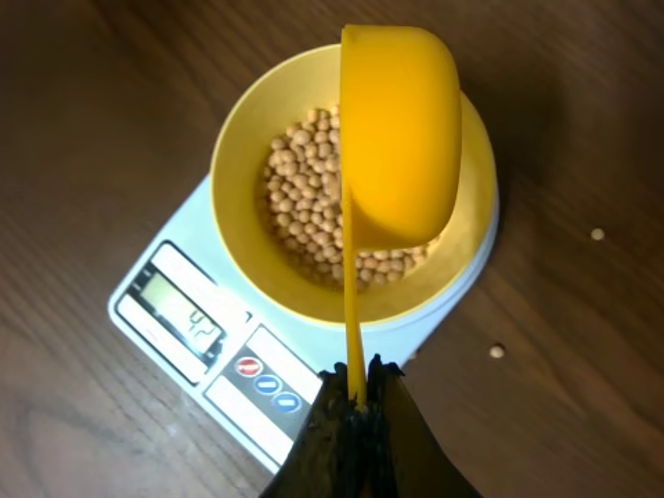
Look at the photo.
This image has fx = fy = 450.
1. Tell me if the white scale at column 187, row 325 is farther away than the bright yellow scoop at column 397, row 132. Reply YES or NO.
YES.
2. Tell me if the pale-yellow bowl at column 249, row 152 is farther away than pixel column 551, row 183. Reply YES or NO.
NO.
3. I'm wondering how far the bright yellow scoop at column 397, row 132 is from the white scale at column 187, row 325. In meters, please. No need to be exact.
0.19 meters.
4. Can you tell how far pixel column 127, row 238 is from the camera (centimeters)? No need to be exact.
28 centimeters.
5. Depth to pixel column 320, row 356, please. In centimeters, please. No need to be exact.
24 centimeters.
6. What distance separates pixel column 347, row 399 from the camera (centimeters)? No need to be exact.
8 centimeters.
